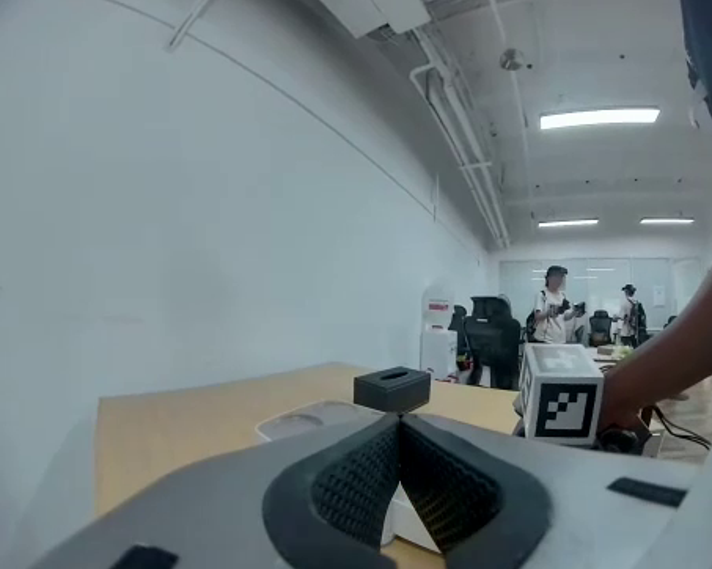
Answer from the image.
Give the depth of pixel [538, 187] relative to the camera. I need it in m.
3.81 m.

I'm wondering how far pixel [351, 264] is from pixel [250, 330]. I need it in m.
0.72 m.

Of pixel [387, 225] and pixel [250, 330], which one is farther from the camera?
Pixel [387, 225].

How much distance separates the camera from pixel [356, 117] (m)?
1.50 m.

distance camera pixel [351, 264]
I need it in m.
1.46 m.

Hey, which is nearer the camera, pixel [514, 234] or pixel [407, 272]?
Pixel [407, 272].

